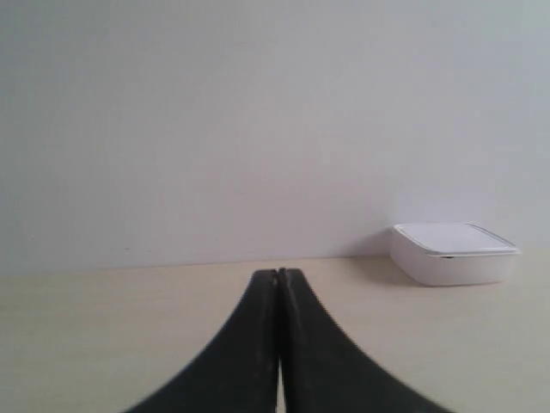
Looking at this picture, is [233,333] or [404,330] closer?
[233,333]

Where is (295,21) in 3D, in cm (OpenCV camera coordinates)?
(3.2, -24.6, 62.8)

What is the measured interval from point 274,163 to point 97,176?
0.881 feet

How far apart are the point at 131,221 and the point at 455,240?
0.531 meters

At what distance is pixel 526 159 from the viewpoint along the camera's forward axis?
80.2 cm

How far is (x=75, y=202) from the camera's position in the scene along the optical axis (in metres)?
0.630

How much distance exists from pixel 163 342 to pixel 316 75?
436mm

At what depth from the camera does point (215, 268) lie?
696 mm

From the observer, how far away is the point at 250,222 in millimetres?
705

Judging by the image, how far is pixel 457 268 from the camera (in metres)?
0.676

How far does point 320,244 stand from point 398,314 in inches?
7.76

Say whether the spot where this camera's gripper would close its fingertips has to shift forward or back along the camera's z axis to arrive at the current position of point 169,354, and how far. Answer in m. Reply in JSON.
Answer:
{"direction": "forward", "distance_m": 0.359}

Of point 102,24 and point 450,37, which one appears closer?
point 102,24

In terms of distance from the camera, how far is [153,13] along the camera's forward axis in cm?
58.2

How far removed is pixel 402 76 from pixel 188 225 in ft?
1.391

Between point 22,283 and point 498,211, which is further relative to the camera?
point 498,211

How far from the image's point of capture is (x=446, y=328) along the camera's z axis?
0.569m

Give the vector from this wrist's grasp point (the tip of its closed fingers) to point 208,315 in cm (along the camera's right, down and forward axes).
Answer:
(-8.7, 13.7, 44.0)

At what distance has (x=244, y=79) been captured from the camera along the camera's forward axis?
0.636 meters

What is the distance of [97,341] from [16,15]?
42.1cm

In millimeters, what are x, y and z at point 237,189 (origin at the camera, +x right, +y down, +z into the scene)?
(-58, 4, 683)

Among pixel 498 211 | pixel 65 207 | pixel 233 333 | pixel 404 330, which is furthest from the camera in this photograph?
pixel 498 211

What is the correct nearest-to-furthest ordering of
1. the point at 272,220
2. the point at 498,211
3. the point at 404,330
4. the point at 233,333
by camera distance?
1. the point at 233,333
2. the point at 404,330
3. the point at 272,220
4. the point at 498,211

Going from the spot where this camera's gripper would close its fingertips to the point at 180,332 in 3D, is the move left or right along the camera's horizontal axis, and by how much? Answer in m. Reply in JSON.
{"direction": "left", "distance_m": 0.115}

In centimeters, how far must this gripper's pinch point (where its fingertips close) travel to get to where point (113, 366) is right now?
40.8

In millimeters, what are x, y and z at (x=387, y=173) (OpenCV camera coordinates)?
(199, -25, 740)

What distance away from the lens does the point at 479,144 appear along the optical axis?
2.519ft
